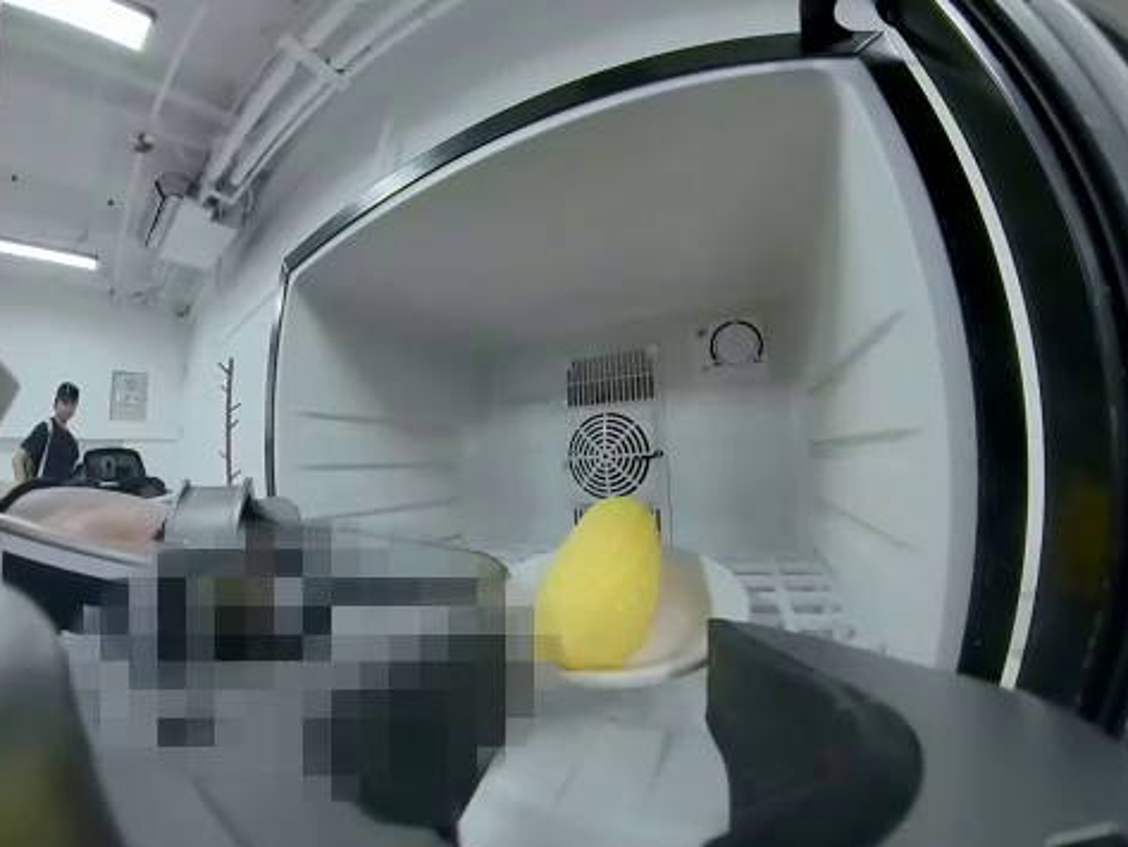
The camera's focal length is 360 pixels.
In reality, the round fan vent at (609,454) is 3.1 inches wide.
Measured from the camera, the round fan vent at (609,454) is 12.9 inches away.
